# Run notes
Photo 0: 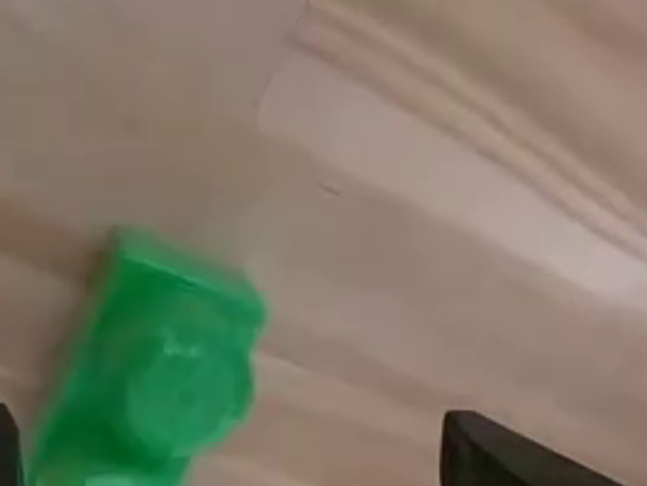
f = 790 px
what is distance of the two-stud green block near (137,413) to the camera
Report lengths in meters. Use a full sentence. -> In camera coordinates, the two-stud green block near (137,413) has a depth of 0.13 m.
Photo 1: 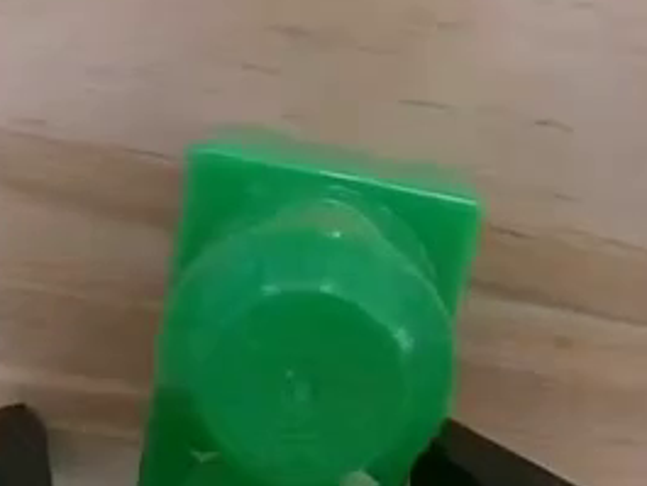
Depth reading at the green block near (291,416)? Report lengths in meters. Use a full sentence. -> The picture puts the green block near (291,416) at a depth of 0.07 m.
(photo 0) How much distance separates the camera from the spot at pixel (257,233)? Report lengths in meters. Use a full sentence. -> Measured from the camera, the spot at pixel (257,233) is 0.17 m away.
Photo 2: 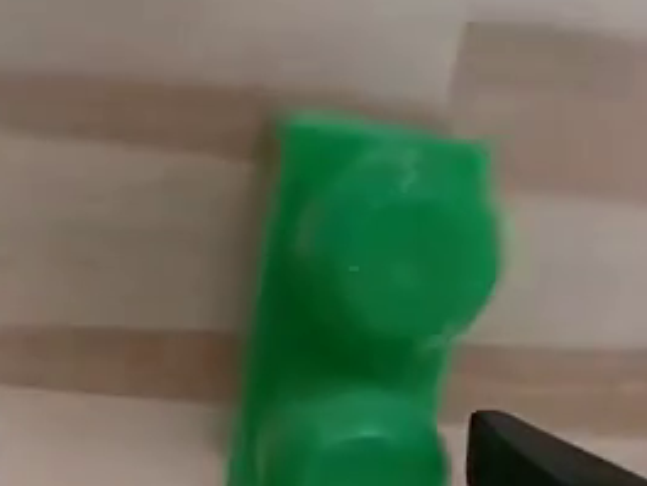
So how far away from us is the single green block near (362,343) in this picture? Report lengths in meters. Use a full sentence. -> The z-distance from the camera to the single green block near (362,343) is 0.11 m.
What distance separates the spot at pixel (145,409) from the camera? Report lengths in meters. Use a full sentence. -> From the lens, the spot at pixel (145,409) is about 0.14 m away.
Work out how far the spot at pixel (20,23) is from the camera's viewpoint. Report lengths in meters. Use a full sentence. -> In camera coordinates, the spot at pixel (20,23) has a depth of 0.12 m.
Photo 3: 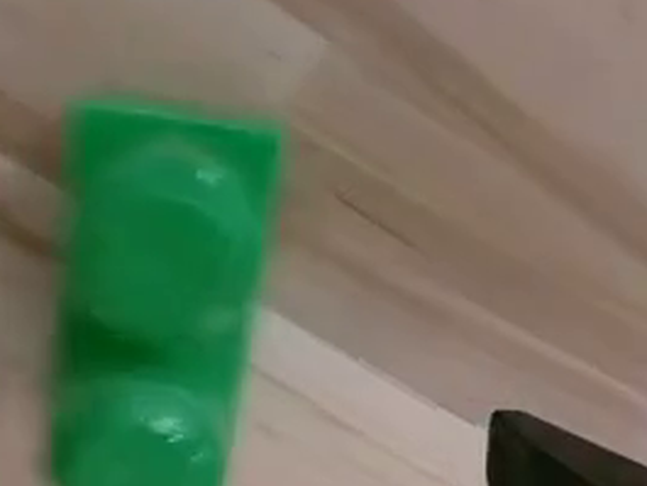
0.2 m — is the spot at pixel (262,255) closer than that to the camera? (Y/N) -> Y
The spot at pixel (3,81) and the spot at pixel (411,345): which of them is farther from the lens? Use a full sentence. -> Comparing the spot at pixel (3,81) with the spot at pixel (411,345), the object at greater depth is the spot at pixel (411,345).
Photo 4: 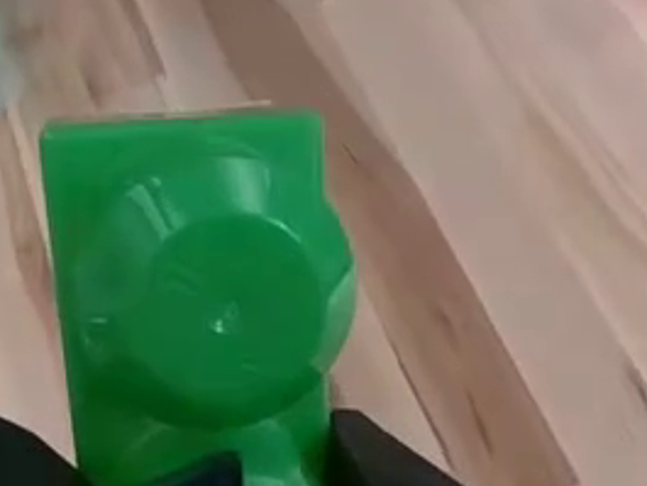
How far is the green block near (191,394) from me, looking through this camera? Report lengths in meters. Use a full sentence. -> The depth of the green block near (191,394) is 0.08 m.
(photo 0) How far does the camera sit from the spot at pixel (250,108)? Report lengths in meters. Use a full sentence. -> The camera is separated from the spot at pixel (250,108) by 0.16 m.
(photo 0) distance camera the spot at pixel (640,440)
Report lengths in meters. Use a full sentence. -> From the look of it, the spot at pixel (640,440) is 0.22 m from the camera.
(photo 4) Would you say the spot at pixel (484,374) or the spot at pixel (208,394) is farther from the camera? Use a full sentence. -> Between the spot at pixel (484,374) and the spot at pixel (208,394), the more distant from the lens is the spot at pixel (484,374).
